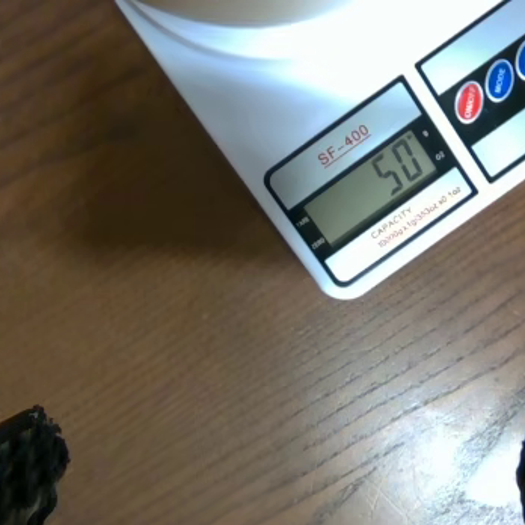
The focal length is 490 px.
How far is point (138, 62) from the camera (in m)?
0.21
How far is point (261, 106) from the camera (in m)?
0.19
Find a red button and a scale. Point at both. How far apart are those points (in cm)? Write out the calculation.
Red button: at (469, 97), depth: about 19.1 cm
Scale: at (383, 110), depth: about 19.0 cm
Gap across the image: about 3.4 cm
Depth gap = 19.1 - 19.0 = 0.1 cm
Total distance = sqrt(gap across the image^2 + depth gap^2) = sqrt(3.4^2 + 0.1^2) = 3.4 cm
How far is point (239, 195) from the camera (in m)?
0.21
